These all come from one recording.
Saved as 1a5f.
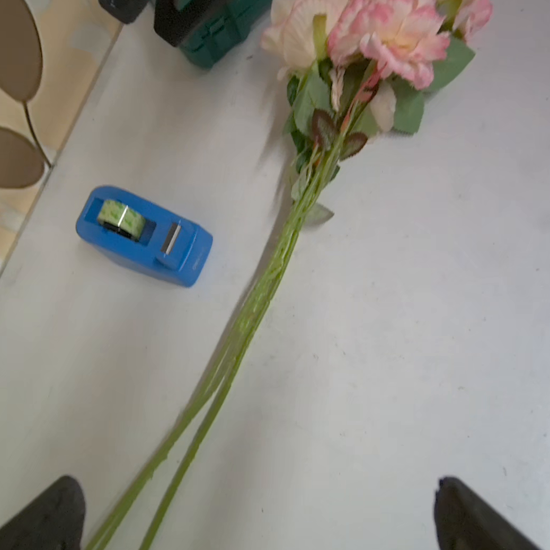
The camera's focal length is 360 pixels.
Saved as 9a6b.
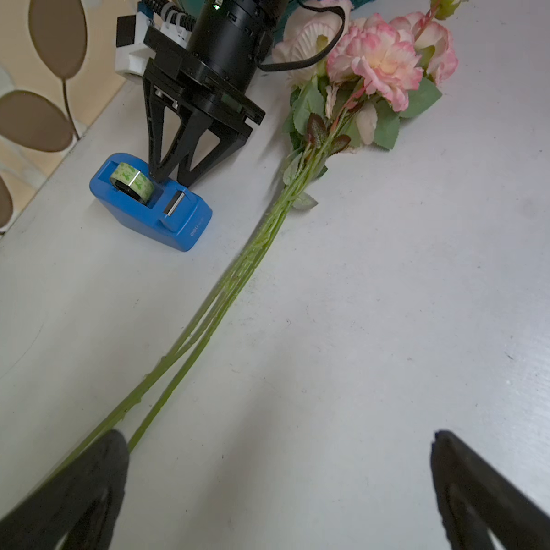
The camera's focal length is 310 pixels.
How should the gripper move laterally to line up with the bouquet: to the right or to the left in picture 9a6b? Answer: Right.
